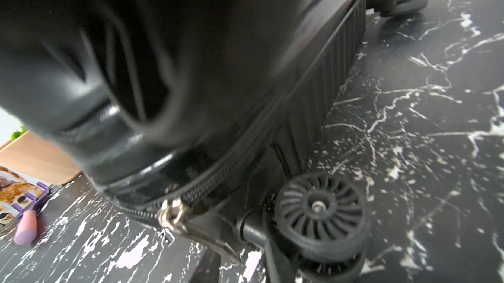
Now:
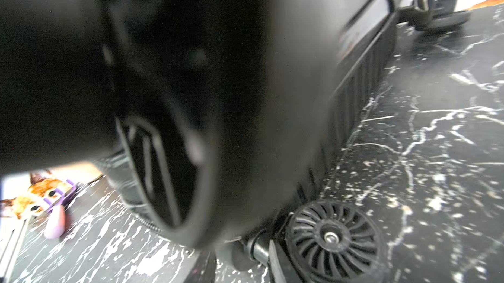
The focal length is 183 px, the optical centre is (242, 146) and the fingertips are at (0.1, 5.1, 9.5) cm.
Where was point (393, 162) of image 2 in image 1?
[359, 140]
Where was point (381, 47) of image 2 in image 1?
[351, 30]
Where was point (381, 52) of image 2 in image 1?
[352, 35]
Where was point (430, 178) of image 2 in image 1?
[390, 151]
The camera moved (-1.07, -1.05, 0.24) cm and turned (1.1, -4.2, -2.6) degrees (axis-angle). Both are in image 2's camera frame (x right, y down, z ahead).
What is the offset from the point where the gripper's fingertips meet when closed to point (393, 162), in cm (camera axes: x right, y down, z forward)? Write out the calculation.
Same point in image 1: (359, 140)
Lens distortion: small
Without the rotation = (359, 140) rotated by (-1.1, 4.2, 2.6) degrees = (379, 149)
Parallax in x = 379 - 393 = -14 px
Pixels from centre = 379 - 242 = 137 px
Depth = (focal length · move right - pixels from centre · move ahead) / parallax = (183 · (-1.07) - 137 · 0.24) / (-14) = (-195.81 - 32.88) / (-14) = -228.69 / (-14) = 16.3 cm
Right of the camera = (x - centre x) · depth / focal length = (393 - 242) · 16.3 / 183 = 13.4 cm
Down from the camera = (y - centre y) · depth / focal length = (162 - 146) · 16.3 / 183 = 1.4 cm
From the fingertips = (right, down, depth) - fingertips = (13.4, 1.4, 16.3) - (0.1, 5.1, 9.5) = (13.3, -3.7, 6.8) cm
Is that point where the fingertips would close? no
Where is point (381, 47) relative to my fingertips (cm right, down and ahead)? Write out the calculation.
Same point in image 1: (351, 30)
Lens distortion: small, but non-square pixels can throw off triangulation
Depth by eye ≈ 20.4 cm
Right of the camera ≈ 15.6 cm
Down from the camera ≈ -10.4 cm
From the fingertips = (right, down, depth) - fingertips = (15.6, -10.4, 20.4) - (0.1, 5.1, 9.5) = (15.5, -15.5, 10.9) cm
Is that point where the fingertips would close? no
